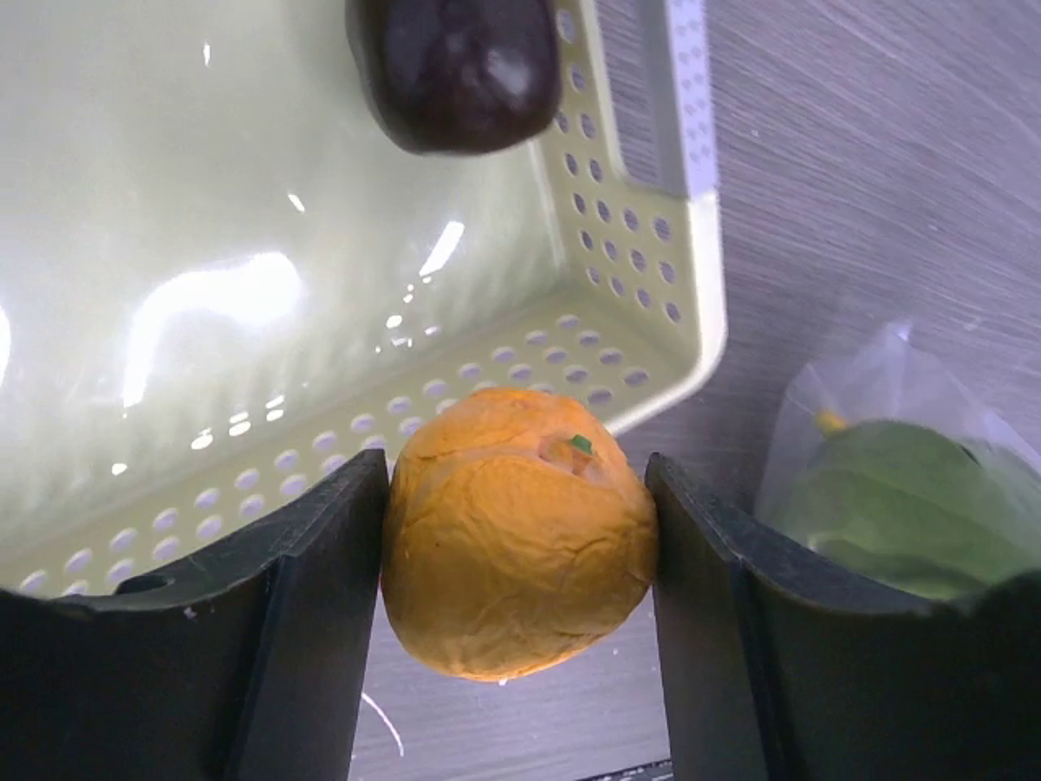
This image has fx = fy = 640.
The span of the round yellow-orange toy fruit at pixel column 522, row 524 from edge to edge is 5 cm.
The straight-line distance between the round yellow-orange toy fruit at pixel column 522, row 524 and the eggplant at pixel column 461, row 74 is 12 cm.
